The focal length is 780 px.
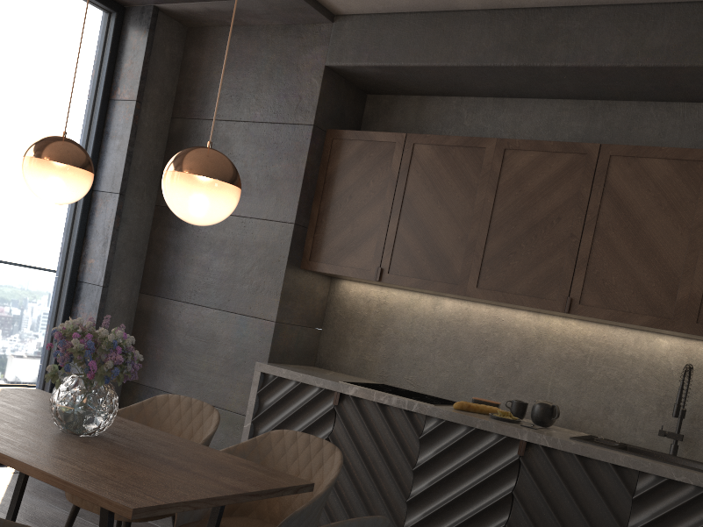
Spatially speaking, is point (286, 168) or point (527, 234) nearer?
point (527, 234)

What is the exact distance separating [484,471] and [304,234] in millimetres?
1870

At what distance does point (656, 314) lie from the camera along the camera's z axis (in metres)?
3.65

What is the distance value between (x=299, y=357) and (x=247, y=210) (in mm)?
971

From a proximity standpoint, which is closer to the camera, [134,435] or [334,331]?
[134,435]

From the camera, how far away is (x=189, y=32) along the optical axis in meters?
5.45

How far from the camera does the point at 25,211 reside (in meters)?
4.89

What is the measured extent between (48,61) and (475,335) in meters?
3.05

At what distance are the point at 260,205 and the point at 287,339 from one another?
0.84 metres

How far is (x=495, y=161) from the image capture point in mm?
4232

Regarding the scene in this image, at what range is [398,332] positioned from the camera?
477cm

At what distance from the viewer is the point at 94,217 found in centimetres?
518

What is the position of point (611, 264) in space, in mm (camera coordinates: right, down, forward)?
(1281, 4, 3806)

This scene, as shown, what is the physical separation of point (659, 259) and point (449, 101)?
1.74 meters

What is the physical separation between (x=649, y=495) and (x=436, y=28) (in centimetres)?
269

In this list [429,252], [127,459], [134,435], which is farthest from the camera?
[429,252]

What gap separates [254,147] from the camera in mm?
4980

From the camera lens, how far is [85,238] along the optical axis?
5.20m

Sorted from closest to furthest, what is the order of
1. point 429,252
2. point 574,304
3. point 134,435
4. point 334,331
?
point 134,435 < point 574,304 < point 429,252 < point 334,331

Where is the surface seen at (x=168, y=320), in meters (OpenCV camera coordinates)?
(-1.21, 0.38, 5.16)

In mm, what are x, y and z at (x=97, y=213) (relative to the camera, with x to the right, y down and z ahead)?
(-1643, -315, 5170)

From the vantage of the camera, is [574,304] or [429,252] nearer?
[574,304]

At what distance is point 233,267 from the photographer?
492 centimetres
